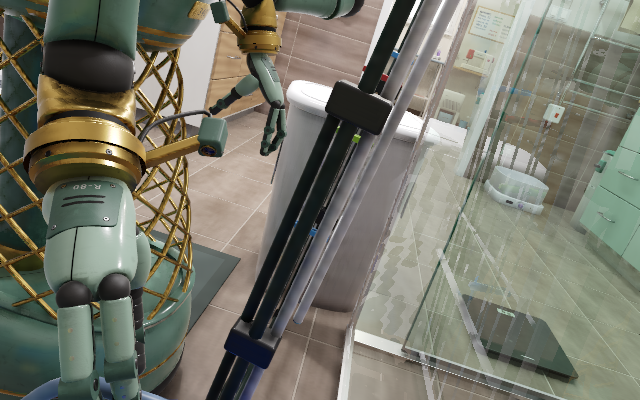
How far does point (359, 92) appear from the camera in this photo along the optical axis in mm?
434

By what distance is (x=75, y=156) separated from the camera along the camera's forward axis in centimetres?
24.3

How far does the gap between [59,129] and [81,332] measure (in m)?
0.11

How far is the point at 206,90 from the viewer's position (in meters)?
2.30

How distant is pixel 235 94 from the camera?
2.160 ft

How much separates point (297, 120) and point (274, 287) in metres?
0.62

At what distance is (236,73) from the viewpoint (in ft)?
8.61

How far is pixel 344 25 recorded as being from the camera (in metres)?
3.33

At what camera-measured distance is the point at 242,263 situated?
135.9 cm

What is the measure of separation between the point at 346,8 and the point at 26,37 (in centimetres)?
48.2

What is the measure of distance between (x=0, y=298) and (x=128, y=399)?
0.58 metres

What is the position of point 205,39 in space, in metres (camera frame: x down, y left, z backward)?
(-0.800, 0.570, -2.221)

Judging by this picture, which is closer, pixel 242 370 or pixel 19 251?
pixel 242 370

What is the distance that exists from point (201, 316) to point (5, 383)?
1.542ft

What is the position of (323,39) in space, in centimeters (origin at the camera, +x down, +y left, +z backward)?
(-121.7, -2.7, -337.9)

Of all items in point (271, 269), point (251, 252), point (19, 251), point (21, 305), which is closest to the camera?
point (271, 269)

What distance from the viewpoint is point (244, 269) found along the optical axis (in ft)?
4.36

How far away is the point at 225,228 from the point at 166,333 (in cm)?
79.9

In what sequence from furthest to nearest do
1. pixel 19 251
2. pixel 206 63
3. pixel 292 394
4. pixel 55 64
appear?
pixel 206 63
pixel 292 394
pixel 19 251
pixel 55 64

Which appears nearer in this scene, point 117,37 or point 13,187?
point 117,37

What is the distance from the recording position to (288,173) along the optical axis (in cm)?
111.5

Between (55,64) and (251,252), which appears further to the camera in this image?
(251,252)

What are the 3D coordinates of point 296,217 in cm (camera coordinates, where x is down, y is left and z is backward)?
(2.0, 2.7, -51.3)
